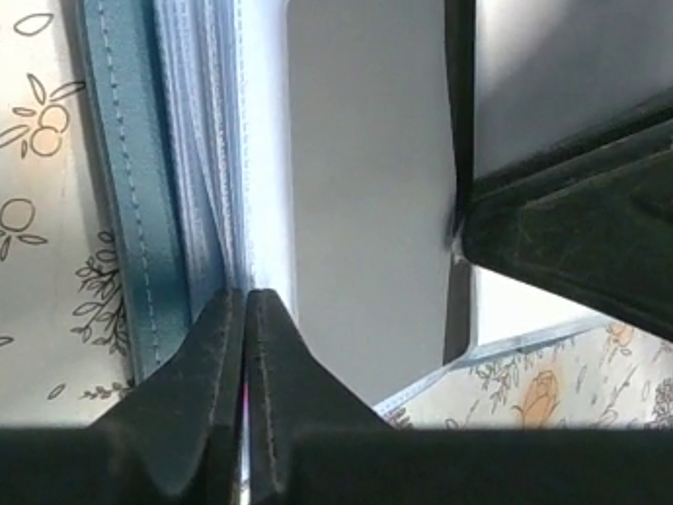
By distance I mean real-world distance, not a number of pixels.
[INFO] distance between point (147, 367) and point (305, 377): 0.06 metres
[INFO] range point (326, 332) to point (529, 151): 0.07 metres
[INFO] estimated depth of point (147, 367): 0.15 metres
